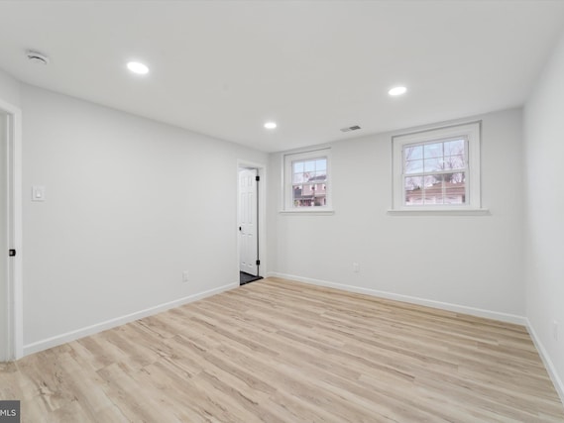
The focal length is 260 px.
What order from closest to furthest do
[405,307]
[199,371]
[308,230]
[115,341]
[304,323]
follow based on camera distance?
[199,371]
[115,341]
[304,323]
[405,307]
[308,230]

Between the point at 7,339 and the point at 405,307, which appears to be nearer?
the point at 7,339

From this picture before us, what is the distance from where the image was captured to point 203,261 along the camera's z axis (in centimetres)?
391

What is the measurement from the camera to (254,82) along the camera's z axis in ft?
7.76

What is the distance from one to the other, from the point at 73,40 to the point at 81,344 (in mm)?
2629

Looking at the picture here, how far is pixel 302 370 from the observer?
2.13 metres

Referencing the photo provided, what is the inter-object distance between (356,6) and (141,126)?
2.70 meters

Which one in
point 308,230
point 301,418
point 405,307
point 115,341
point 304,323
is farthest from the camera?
point 308,230

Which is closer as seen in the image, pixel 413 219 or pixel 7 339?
pixel 7 339

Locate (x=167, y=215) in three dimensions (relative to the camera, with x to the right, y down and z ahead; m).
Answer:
(-1.55, 0.05, 3.40)

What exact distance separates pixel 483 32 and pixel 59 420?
3.66 metres

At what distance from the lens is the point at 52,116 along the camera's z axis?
2.38 meters

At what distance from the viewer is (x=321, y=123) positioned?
3.55 meters

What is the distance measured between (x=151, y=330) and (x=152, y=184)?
1721 millimetres

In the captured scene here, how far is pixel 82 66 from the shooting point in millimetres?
2017

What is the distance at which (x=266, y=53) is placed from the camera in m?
1.93

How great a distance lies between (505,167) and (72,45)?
14.4 feet

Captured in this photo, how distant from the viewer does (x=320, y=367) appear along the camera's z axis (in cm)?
219

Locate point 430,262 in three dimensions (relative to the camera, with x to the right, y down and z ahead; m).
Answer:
(1.99, 0.68, 3.62)

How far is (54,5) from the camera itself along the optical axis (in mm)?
1406

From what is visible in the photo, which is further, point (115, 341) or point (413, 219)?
point (413, 219)

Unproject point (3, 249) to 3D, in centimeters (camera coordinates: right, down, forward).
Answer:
(-239, 32, 210)

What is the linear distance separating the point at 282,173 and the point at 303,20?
3.53 metres
